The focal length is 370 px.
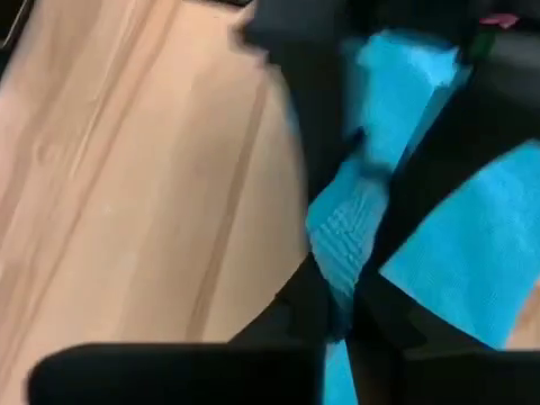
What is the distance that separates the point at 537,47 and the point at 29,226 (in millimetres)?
222

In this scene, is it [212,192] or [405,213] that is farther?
[212,192]

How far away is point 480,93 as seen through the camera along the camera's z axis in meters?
0.069

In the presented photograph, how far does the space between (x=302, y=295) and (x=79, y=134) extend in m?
0.178

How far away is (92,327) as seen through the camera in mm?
189

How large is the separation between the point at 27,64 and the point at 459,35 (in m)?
0.219

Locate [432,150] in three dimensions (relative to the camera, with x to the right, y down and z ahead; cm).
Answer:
(4.0, -1.3, 8.7)

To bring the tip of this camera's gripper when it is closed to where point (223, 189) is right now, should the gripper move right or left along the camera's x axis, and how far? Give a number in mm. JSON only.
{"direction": "left", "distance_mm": 45}

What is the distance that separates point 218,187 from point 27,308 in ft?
0.364

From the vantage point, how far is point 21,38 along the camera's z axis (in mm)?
210

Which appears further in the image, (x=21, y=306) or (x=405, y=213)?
(x=21, y=306)

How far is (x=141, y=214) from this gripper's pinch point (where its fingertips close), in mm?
128

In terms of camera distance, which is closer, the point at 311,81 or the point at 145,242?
the point at 311,81

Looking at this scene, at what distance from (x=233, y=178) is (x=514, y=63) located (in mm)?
154

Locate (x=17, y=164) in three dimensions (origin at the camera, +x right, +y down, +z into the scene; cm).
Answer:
(-13.1, -2.0, 19.9)

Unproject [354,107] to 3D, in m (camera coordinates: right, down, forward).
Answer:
(0.023, -0.025, 0.095)

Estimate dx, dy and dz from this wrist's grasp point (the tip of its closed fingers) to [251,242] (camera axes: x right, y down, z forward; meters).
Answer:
(-0.030, 0.003, 0.094)

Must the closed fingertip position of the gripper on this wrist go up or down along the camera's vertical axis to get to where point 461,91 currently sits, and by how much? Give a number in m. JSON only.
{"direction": "up", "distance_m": 0.042}

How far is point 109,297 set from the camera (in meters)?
0.192

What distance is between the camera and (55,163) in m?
0.201

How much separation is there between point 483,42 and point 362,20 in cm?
2.9

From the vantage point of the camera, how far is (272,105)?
217mm

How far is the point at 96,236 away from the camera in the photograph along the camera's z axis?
0.196 m

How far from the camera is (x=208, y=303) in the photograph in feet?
0.640

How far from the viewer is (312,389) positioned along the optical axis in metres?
0.035
